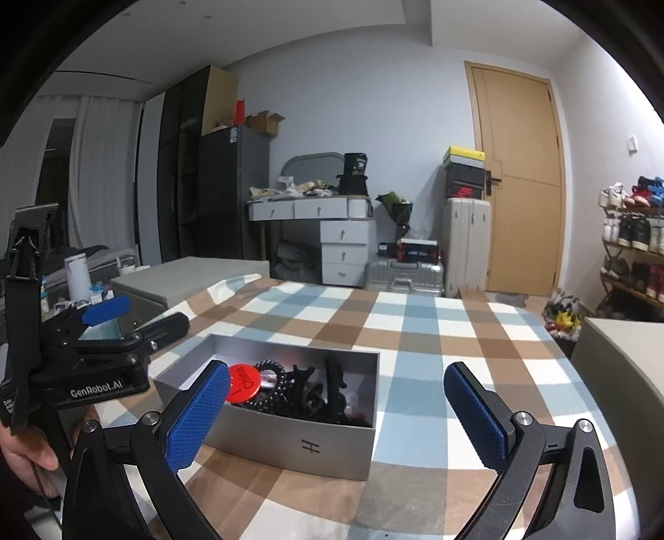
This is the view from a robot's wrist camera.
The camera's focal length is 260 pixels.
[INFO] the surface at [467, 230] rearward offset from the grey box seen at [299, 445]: 4 ft
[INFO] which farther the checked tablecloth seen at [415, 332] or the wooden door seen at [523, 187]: the wooden door
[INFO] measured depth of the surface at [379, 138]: 6 ft
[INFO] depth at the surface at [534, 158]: 5 ft
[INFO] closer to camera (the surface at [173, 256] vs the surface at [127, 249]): the surface at [127, 249]
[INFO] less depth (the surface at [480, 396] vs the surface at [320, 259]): the surface at [480, 396]
